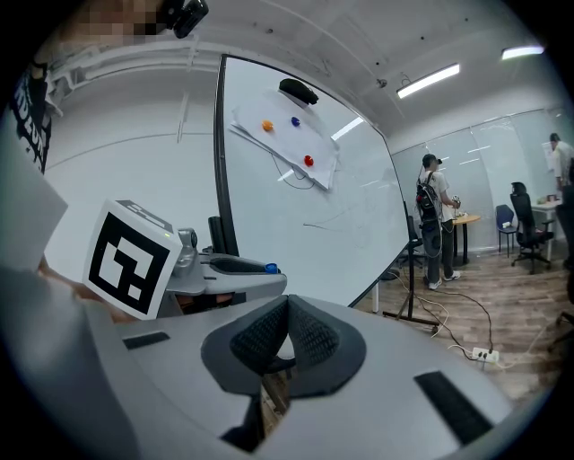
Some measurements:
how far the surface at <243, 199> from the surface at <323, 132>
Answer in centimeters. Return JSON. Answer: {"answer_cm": 36.8}
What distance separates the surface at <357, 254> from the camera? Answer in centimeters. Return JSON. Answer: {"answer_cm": 41.4}
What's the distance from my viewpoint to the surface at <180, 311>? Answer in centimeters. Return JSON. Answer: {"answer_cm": 7.3}
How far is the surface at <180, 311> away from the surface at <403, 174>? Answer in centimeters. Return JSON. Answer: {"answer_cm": 381.4}
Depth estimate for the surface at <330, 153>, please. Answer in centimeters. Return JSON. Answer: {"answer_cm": 39.1}
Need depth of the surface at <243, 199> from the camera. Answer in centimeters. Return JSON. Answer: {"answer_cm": 24.2}
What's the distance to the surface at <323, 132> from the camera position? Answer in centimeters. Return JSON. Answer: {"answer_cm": 39.3}
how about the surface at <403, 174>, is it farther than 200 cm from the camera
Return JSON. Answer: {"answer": true}
